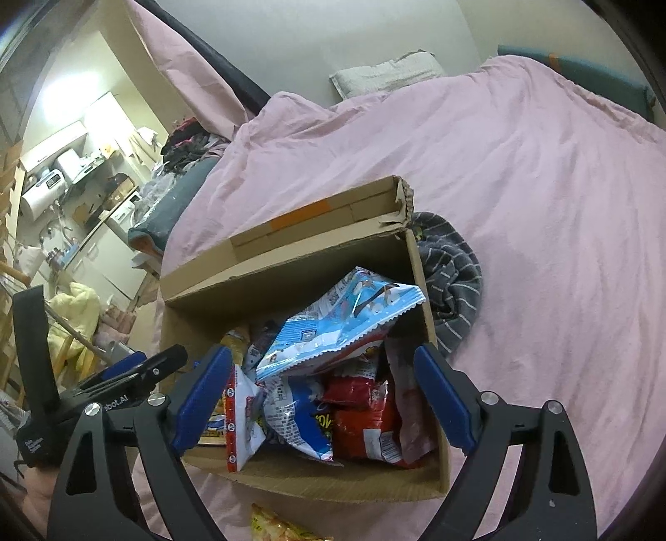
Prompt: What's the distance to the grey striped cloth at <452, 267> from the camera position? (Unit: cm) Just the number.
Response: 24.0

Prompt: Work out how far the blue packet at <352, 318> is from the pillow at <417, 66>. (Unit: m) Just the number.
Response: 1.493

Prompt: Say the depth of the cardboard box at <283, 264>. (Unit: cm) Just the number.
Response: 20.3

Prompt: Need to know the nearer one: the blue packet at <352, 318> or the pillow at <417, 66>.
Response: blue packet

